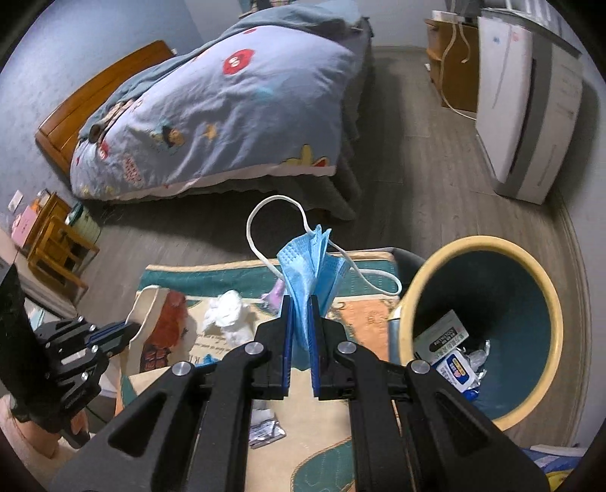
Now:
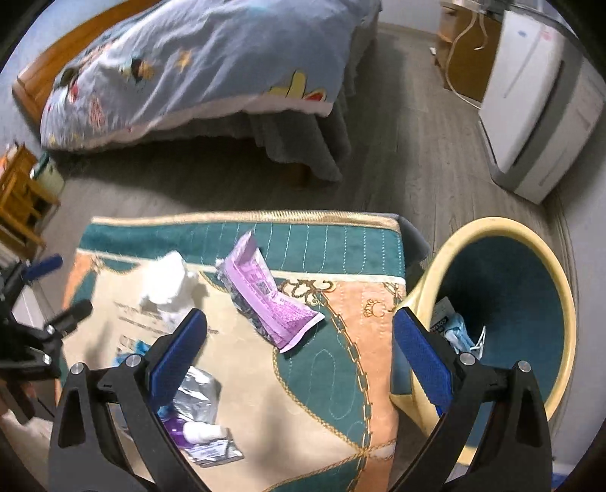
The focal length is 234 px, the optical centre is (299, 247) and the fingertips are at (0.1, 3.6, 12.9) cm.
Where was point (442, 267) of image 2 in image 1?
[420, 284]
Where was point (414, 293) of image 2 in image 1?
[400, 305]
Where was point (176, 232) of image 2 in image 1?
[229, 275]
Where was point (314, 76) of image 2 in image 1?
[318, 148]
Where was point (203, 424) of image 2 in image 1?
[256, 410]
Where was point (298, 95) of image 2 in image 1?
[308, 163]
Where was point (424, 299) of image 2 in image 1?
[405, 308]
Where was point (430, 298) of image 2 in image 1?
[410, 307]
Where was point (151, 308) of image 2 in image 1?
[215, 331]
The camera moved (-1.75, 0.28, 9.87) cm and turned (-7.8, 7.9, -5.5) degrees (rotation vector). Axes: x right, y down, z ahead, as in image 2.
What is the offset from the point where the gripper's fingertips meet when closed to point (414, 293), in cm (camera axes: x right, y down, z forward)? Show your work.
In image 1: (400, 305)
Lens distortion: significant, but it mostly cancels in the depth
Corrected for the turn = (400, 305) rotated by (7.8, -7.9, 5.5) degrees = (358, 277)
Parallax in x = 358 − 414 = -56 px
Pixels from centre = 358 − 299 = 59 px
Depth = (focal length × move right − pixels from centre × move ahead) / parallax = (234 × (-1.75) − 59 × 9.87) / (-56) = (-409.5 − 582.33) / (-56) = -991.83 / (-56) = 17.7 cm
Right of the camera ≈ 9.6 cm
Down from the camera ≈ 3.9 cm
Offset = (right, down, depth) − fingertips = (9.6, 3.9, 17.7) − (0.1, 3.6, 12.9) = (9.5, 0.3, 4.8) cm
Is that point where the fingertips would close? no
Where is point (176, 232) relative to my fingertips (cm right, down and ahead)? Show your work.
In image 1: (229, 275)
Lens distortion: too large to triangulate
Depth ≈ 25.5 cm
Right of the camera ≈ -14.9 cm
Down from the camera ≈ -1.9 cm
Offset = (right, down, depth) − fingertips = (-14.9, -1.9, 25.5) − (0.1, 3.6, 12.9) = (-15.0, -5.5, 12.6) cm
Is that point where the fingertips would close? no
